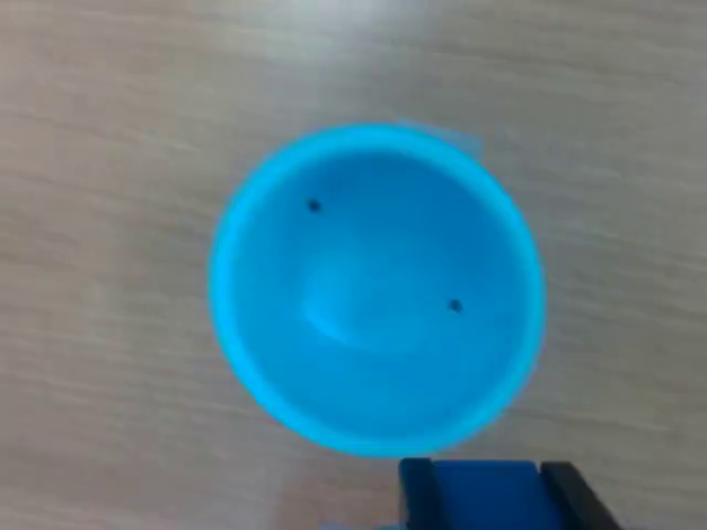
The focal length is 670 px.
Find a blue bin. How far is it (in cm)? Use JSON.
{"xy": [377, 287], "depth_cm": 27.2}
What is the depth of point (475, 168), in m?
0.19
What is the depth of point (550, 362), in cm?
27.5
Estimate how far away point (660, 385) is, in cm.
27.2
